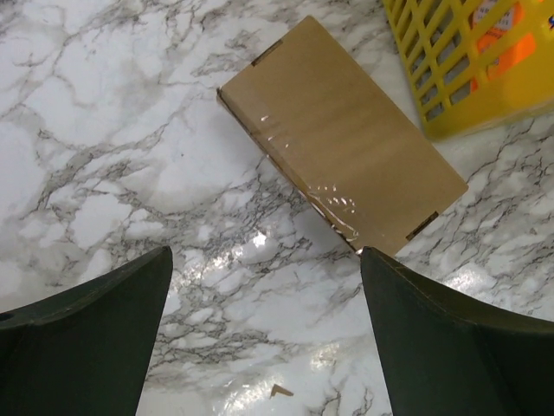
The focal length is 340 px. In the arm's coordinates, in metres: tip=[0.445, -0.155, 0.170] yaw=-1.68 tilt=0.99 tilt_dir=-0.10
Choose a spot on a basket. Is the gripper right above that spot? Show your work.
Basket: pixel (466, 93)
Spot straight below the gripper: (274, 253)
Gap right in the picture ≈ 0.127 m
Gap up in the picture ≈ 0.101 m
Picture right, in the arm's axes = (cos(yaw), sin(yaw)) = (cos(-1.68), sin(-1.68)) = (-0.109, -0.994)
Picture up, in the arm's axes = (-sin(yaw), cos(yaw)) = (0.994, -0.109)
Move = gap right × picture right + gap up × picture up = 0.127 × (-0.109, -0.994) + 0.101 × (0.994, -0.109) = (0.087, -0.137) m
Goal = tip + move = (0.445, -0.155) + (0.087, -0.137) = (0.532, -0.292) m
Length of the move = √(0.087² + (-0.137)²) = 0.162 m
Lined up (within 0.02 m)? 0.162 ≥ 0.02, so no
